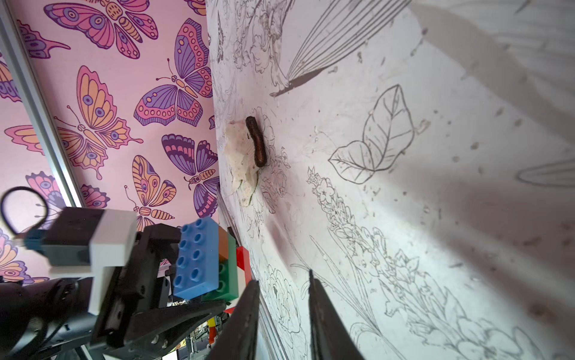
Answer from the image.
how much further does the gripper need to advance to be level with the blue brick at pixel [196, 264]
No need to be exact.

~65mm

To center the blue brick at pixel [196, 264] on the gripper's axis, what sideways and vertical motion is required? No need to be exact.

left 78mm, down 58mm

